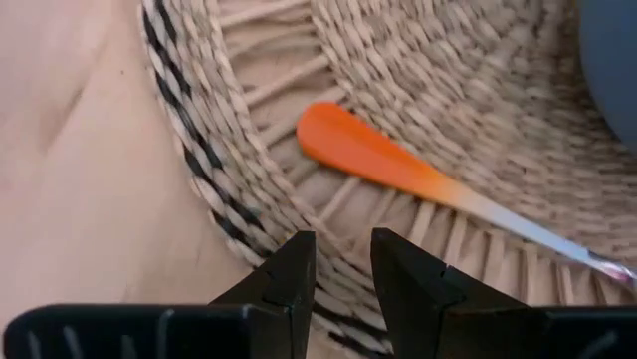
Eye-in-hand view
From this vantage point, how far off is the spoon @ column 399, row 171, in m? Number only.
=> 0.115
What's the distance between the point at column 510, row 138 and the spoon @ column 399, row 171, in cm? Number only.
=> 4.9
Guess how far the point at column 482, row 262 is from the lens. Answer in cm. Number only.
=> 11.7
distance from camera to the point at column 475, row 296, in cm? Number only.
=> 6.1
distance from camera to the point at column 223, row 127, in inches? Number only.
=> 4.6
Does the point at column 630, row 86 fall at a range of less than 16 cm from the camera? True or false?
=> True.
